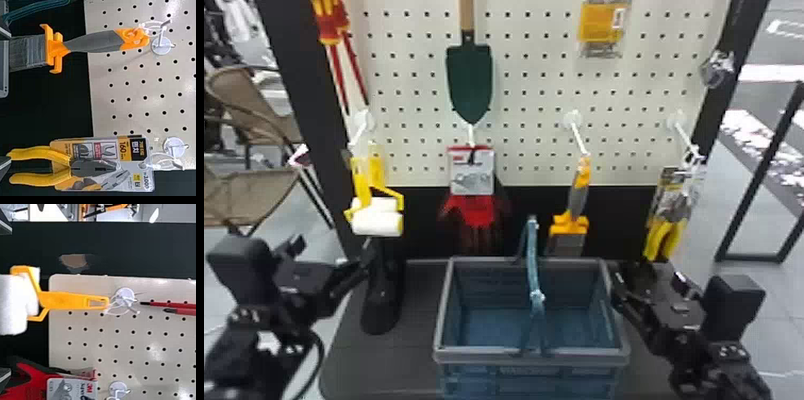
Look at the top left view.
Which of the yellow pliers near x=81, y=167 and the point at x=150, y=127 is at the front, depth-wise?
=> The yellow pliers near x=81, y=167.
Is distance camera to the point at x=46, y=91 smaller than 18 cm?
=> Nope.
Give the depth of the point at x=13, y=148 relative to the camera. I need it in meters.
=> About 0.393 m.
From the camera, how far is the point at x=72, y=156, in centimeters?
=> About 24.8 cm.
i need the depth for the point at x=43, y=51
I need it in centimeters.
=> About 28.4 cm.
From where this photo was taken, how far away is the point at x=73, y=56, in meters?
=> About 0.383 m.
